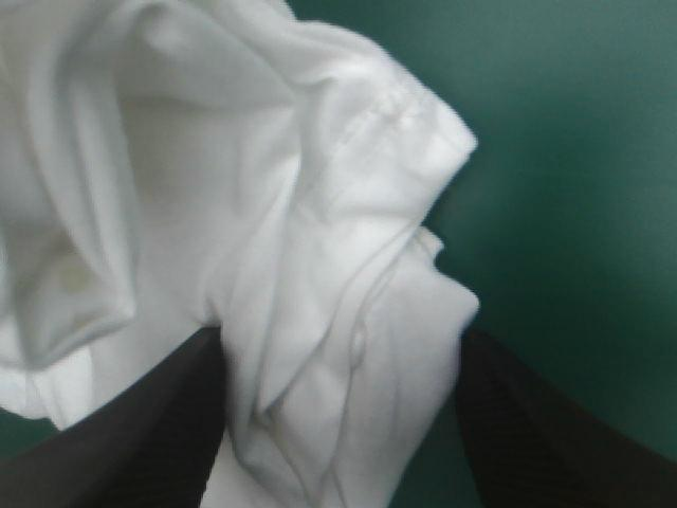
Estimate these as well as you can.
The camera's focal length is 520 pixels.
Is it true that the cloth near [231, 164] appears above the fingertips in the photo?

yes

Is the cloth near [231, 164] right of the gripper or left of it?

left

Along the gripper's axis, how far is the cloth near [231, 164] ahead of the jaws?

1.4 centimeters

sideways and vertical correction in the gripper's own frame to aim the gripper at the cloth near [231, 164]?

left: 2.6 centimeters, up: 4.5 centimeters

